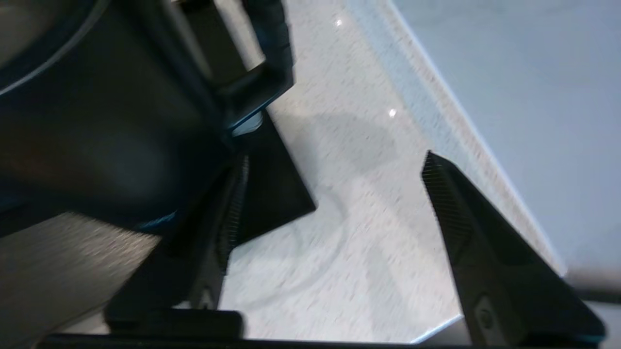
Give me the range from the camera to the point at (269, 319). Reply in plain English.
Relative to the camera, the point at (269, 319) sits at a depth of 244 mm.
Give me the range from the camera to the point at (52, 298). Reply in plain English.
Relative to the camera, the point at (52, 298) sits at a depth of 229 mm.
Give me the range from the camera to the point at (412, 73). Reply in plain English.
Relative to the camera, the point at (412, 73) sits at a depth of 273 mm.
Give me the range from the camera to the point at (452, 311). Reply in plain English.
Relative to the camera, the point at (452, 311) sits at a depth of 259 mm.
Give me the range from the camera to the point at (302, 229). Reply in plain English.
Relative to the camera, the point at (302, 229) sits at a depth of 261 mm.
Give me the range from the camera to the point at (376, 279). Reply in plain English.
Relative to the camera, the point at (376, 279) sits at a depth of 259 mm.
